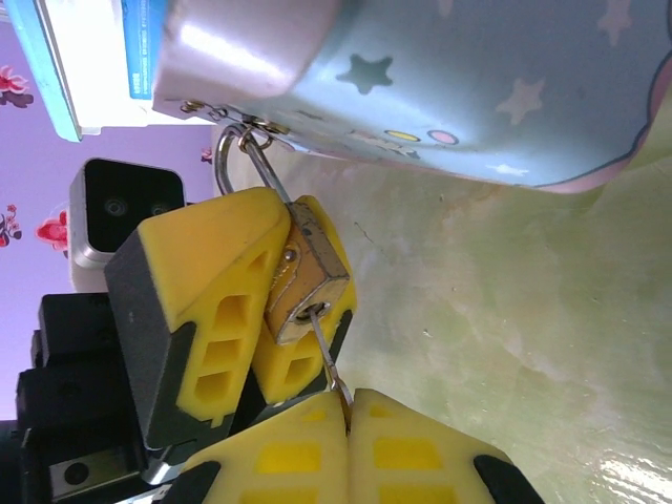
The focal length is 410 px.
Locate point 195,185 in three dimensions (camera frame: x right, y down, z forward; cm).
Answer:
(-27.7, -13.1, 79.0)

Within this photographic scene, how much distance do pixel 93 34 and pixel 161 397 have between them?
1.015 feet

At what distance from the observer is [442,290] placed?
0.159 metres

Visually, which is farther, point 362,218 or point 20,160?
point 20,160

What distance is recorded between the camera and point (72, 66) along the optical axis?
0.314 m

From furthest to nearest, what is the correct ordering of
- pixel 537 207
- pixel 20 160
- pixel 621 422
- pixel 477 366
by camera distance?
pixel 20 160 > pixel 477 366 > pixel 537 207 > pixel 621 422

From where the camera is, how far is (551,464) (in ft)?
0.383

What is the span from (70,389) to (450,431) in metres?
0.114

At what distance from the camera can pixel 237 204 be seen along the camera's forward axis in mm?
104

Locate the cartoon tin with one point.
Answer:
(504,84)

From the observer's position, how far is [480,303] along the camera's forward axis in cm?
14.1

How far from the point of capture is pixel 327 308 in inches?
4.21

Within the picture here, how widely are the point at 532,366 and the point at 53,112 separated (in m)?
0.413

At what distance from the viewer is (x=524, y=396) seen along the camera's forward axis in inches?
4.92

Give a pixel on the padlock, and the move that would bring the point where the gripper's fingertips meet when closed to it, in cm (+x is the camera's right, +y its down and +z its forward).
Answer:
[305,275], offset (-1.0, -3.1, 0.6)

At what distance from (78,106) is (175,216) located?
1.097 feet

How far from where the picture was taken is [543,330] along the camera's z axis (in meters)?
0.118

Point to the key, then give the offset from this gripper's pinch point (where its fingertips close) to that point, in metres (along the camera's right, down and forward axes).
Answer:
(324, 352), offset (-0.006, -0.009, 0.019)

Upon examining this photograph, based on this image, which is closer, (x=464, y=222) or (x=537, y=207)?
(x=537, y=207)

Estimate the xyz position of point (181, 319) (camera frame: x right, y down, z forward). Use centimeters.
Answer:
(-3.6, 1.5, 9.3)
